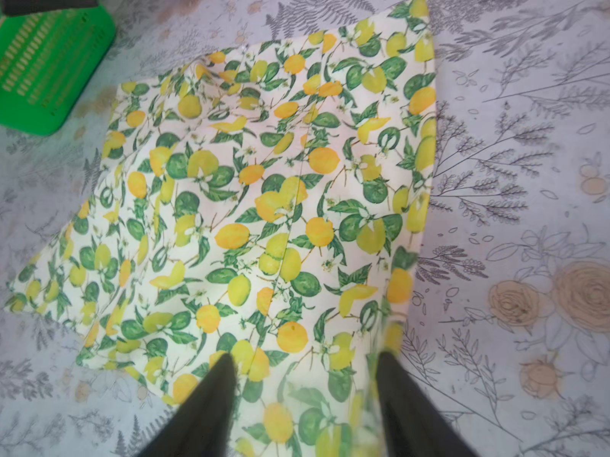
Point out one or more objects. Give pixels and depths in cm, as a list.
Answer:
- green basket [35,79]: 32.7 cm
- cloth [262,198]: 20.4 cm

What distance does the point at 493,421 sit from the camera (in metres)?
0.155

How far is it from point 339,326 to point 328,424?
5.6 centimetres

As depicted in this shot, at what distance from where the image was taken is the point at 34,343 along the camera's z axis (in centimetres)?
28.2

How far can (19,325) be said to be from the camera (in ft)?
0.974

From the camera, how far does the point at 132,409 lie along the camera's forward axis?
227mm

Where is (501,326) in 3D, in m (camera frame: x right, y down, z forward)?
(0.126, 0.059, 0.165)

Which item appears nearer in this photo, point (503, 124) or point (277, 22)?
point (503, 124)

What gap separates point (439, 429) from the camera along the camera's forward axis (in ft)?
0.204

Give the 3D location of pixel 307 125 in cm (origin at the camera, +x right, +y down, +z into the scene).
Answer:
(0.2, -8.5, 22.7)

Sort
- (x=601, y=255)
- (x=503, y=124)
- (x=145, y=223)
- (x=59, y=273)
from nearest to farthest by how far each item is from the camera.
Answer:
(x=601, y=255) → (x=503, y=124) → (x=145, y=223) → (x=59, y=273)

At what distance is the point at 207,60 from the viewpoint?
295 mm

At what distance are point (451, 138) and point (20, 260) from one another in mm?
503

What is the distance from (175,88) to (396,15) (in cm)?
21.4

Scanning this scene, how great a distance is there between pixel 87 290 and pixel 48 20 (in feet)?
1.043

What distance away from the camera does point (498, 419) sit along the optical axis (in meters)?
0.154

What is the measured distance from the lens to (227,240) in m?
0.200

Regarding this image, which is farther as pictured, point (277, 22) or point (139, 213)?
point (277, 22)
